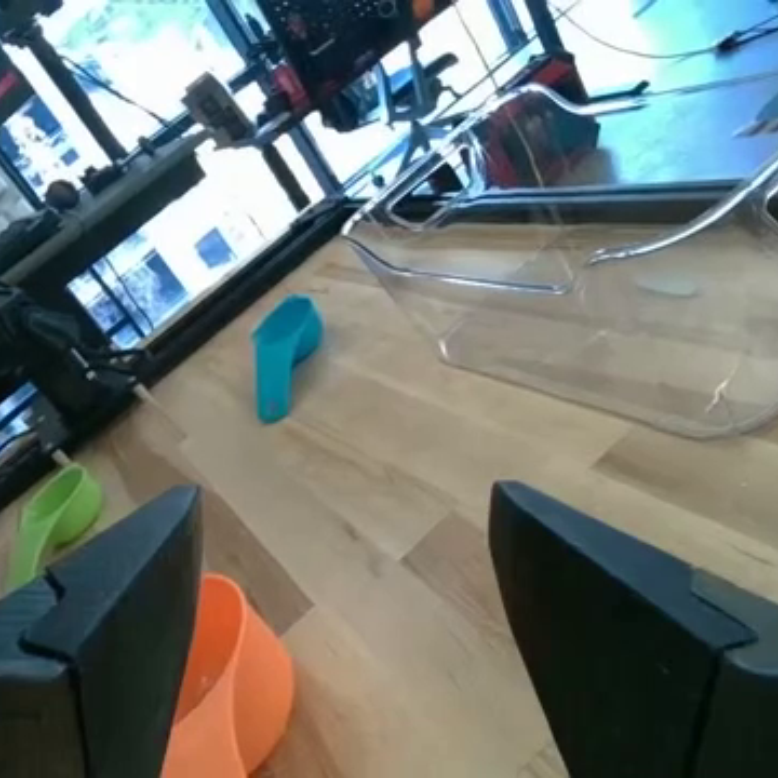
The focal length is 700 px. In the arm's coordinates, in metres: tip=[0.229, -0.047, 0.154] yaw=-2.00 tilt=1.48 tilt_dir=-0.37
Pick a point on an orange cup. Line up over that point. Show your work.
Orange cup: pixel (238, 673)
Where the gripper would land: below the picture
Gap right in the picture: about -0.110 m
Gap up in the picture: about 0.107 m
Picture right, in the arm's axes = (cos(yaw), sin(yaw)) = (cos(-2.00), sin(-2.00)) = (-0.416, -0.909)
Picture up, in the arm's axes = (-sin(yaw), cos(yaw)) = (0.909, -0.416)
Move = gap right * picture right + gap up * picture up = -0.110 * (-0.416, -0.909) + 0.107 * (0.909, -0.416) = (0.143, 0.055) m
New position = tip + move = (0.229, -0.047) + (0.143, 0.055) = (0.372, 0.008) m
Distance to move = sqrt(0.143^2 + 0.055^2) = 0.153 m
Already lined up (within 0.02 m)? 0.153 >= 0.02, so no
